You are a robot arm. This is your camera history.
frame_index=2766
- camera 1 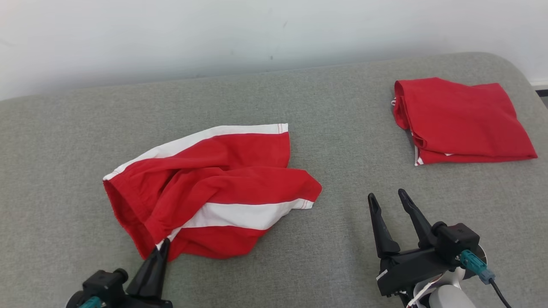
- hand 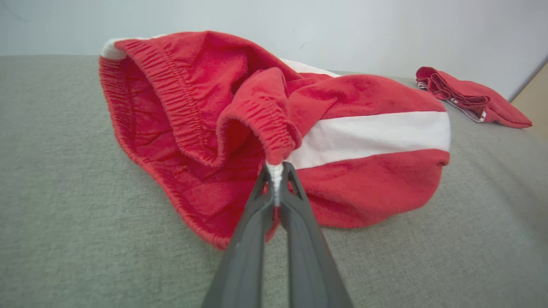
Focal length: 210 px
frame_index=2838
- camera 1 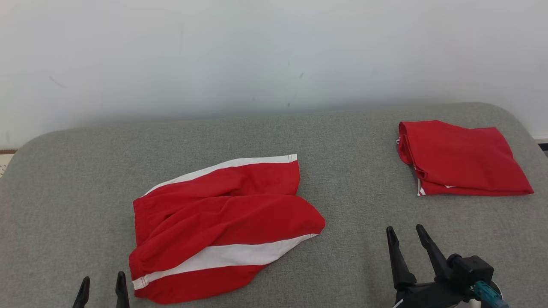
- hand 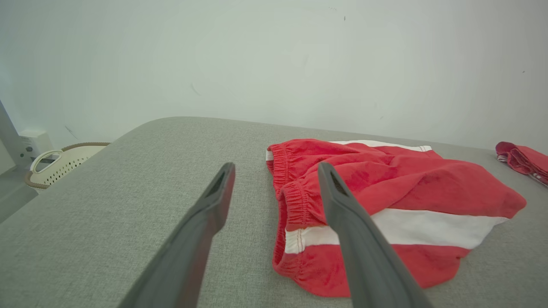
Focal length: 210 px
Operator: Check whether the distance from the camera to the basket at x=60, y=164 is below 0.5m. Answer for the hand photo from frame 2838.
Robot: No
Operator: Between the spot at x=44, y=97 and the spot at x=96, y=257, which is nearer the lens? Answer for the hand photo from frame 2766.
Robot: The spot at x=96, y=257
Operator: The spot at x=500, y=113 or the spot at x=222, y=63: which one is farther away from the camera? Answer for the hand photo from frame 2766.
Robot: The spot at x=500, y=113
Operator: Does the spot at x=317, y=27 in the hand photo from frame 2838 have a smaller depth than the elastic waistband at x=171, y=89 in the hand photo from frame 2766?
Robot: No
